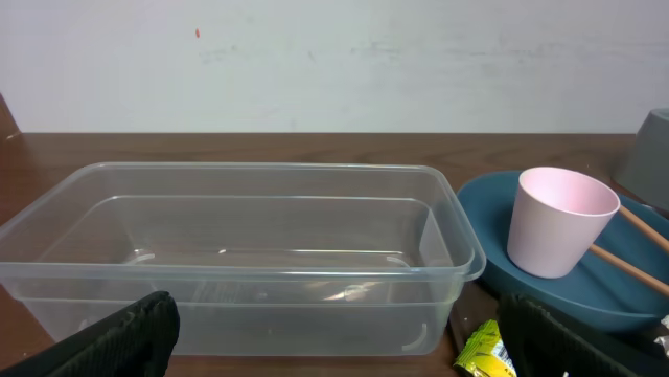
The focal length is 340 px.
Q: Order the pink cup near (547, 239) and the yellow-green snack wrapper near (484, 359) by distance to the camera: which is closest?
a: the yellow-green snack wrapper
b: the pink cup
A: a
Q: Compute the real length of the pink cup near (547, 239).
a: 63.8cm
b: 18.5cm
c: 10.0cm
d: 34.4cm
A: c
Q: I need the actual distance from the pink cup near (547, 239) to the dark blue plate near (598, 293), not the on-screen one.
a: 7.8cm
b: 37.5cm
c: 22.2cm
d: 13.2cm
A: a
